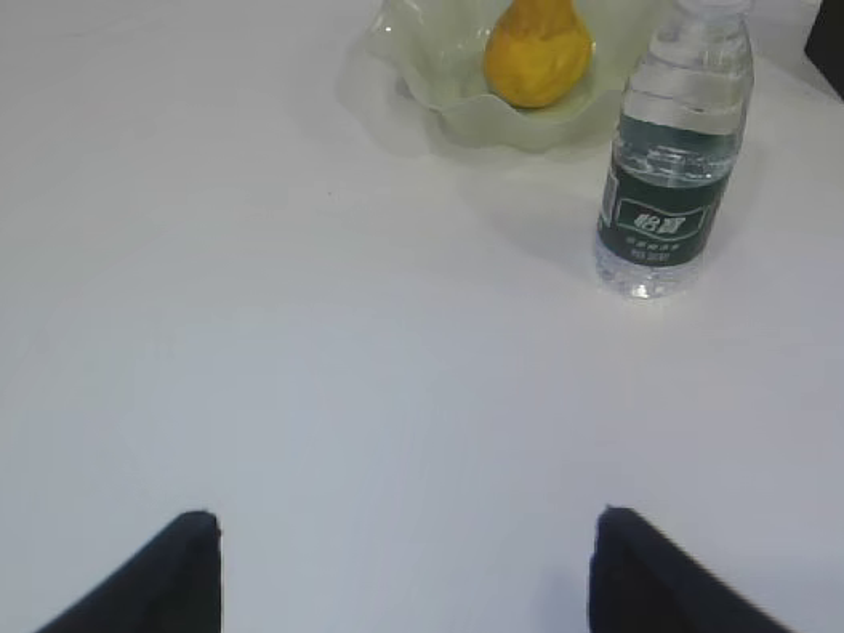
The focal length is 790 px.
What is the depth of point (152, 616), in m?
0.091
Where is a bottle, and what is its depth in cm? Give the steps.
Location: (691, 84)
Opposite edges: (617, 132), (736, 158)
Size in pixels = √((736 - 617)² + (158 - 132)²) = 122 px
Real size ≈ 5.7 cm
Distance = focal length × real size / size in pixels = 790 × 5.7 / 122 = 36.9 cm
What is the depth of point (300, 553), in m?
0.363
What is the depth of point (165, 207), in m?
0.513
